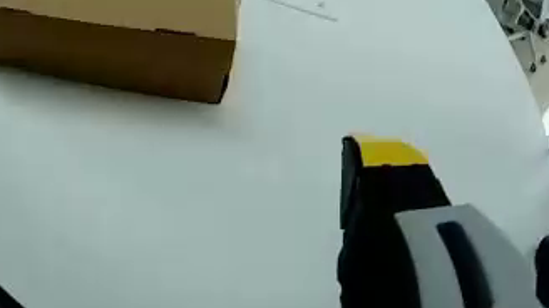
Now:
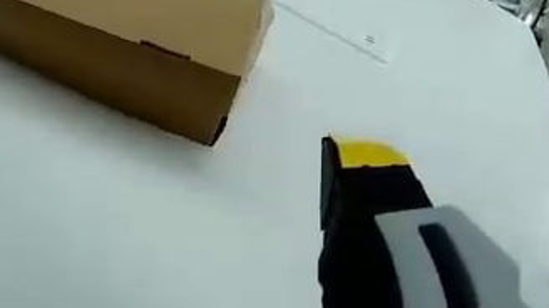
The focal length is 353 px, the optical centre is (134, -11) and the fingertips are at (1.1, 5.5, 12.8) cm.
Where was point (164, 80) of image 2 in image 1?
[171, 57]
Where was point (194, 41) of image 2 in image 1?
[192, 21]
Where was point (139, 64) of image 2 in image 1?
[148, 48]
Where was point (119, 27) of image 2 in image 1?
[132, 21]
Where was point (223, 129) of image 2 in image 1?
[226, 87]
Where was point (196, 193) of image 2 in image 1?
[208, 145]
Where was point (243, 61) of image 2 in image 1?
[233, 30]
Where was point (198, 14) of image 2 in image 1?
[188, 3]
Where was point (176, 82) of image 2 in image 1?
[182, 57]
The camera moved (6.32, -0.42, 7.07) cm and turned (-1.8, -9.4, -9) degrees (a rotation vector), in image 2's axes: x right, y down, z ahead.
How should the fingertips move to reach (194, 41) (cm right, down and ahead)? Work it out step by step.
Same point in image 1: (192, 21)
Lens distortion: small
Without the rotation = (192, 21) rotated by (1.8, 9.4, 9) degrees = (248, 25)
Disparity in x = 248 - 194 = 54 px
Pixels from centre = 248 - 134 = 114 px
Depth = (focal length * move right - pixels from centre * move ahead) / disparity = (353 * 6.32 - 114 * 7.07) / 54 = (2230.96 - 805.98) / 54 = 1424.98 / 54 = 26.4 cm
Right of the camera = (x - centre x) * depth / focal length = (194 - 134) * 26.4 / 353 = 4.5 cm
Down from the camera = (y - centre y) * depth / focal length = (41 - (-11)) * 26.4 / 353 = 3.9 cm
Offset = (right, down, depth) - fingertips = (4.5, 3.9, 26.4) - (1.1, 5.5, 12.8) = (3.4, -1.6, 13.6) cm
Would the fingertips close on that exact spot? no
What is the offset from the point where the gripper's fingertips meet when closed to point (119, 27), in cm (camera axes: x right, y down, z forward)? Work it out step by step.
Same point in image 1: (132, 21)
Lens distortion: small
Without the rotation = (132, 21) rotated by (1.8, 9.4, 9) degrees = (186, 14)
Disparity in x = 186 - 119 = 67 px
Pixels from centre = 186 - 134 = 52 px
Depth = (focal length * move right - pixels from centre * move ahead) / disparity = (353 * 6.32 - 52 * 7.07) / 67 = (2230.96 - 367.64) / 67 = 1863.32 / 67 = 27.8 cm
Right of the camera = (x - centre x) * depth / focal length = (119 - 134) * 27.8 / 353 = -1.2 cm
Down from the camera = (y - centre y) * depth / focal length = (27 - (-11)) * 27.8 / 353 = 3.0 cm
Offset = (right, down, depth) - fingertips = (-1.2, 3.0, 27.8) - (1.1, 5.5, 12.8) = (-2.3, -2.5, 15.0) cm
Would the fingertips close on that exact spot? no
